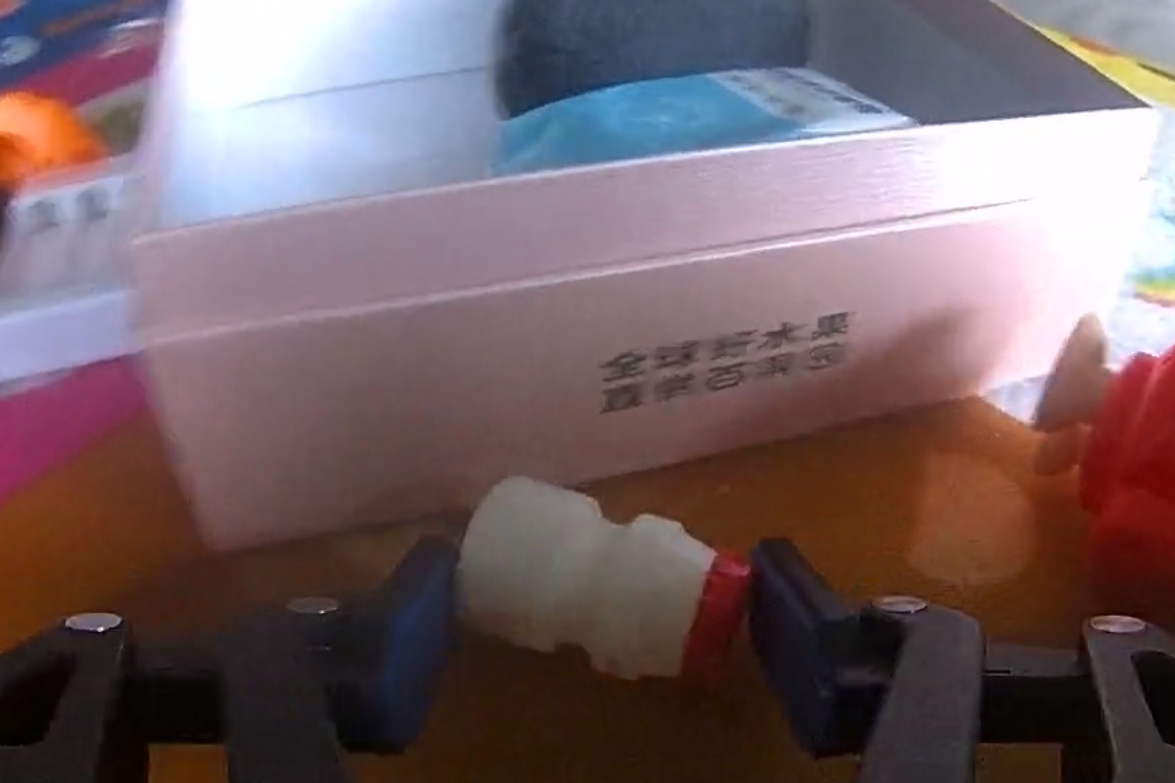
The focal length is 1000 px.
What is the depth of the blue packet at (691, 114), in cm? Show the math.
Real size ≈ 8.2 cm
Edges: (497, 139), (862, 93)
Size in the image = √((862 - 497)² + (139 - 93)²) = 368 px
Depth = focal length × real size / size in the image = 1000 × 8.2 / 368 = 22.3 cm
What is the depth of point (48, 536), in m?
0.173
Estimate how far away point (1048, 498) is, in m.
0.186
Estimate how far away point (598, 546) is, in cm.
14.3
